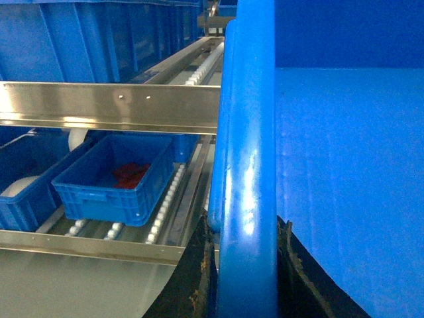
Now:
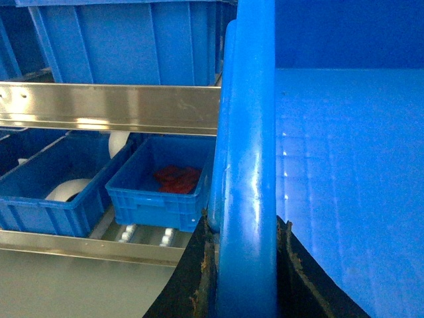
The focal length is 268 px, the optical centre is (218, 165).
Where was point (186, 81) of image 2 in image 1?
[89, 77]
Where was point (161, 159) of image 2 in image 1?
[120, 156]
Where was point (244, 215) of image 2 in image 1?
moved
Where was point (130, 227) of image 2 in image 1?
[80, 222]
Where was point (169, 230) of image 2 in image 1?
[117, 224]
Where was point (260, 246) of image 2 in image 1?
moved
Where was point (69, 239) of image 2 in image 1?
[15, 233]
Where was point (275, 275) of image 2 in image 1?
on the gripper
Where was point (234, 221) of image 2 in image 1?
moved
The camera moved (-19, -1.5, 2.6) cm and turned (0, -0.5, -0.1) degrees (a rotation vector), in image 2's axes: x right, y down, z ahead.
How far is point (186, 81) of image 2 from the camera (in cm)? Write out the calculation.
Same point in image 1: (89, 77)
Lens distortion: small
With the camera's turn undone = (89, 77) rotated by (0, 0.5, 0.1) degrees = (92, 77)
Disparity in x = 92 − 186 = -94 px
Pixels from centre = 92 − 218 = -126 px
Depth = (focal length × move right − pixels from centre × move ahead) / disparity = (268 × (-19) − (-126) × 2.6) / (-94) = (-5092 − (-327.6)) / (-94) = -4764.4 / (-94) = 50.7 cm
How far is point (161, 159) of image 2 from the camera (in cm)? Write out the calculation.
Same point in image 1: (120, 156)
Lens distortion: small
With the camera's turn undone = (120, 156) rotated by (0, 0.5, 0.1) degrees = (123, 156)
Disparity in x = 123 − 161 = -38 px
Pixels from centre = 123 − 218 = -95 px
Depth = (focal length × move right − pixels from centre × move ahead) / disparity = (268 × (-19) − (-95) × 2.6) / (-38) = (-5092 − (-247)) / (-38) = -4845 / (-38) = 127.5 cm
